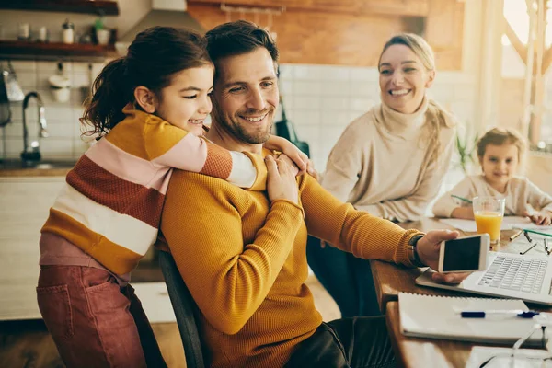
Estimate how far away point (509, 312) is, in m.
0.919
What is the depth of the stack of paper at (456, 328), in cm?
90.3
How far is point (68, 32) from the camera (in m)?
3.295
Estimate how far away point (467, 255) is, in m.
1.075
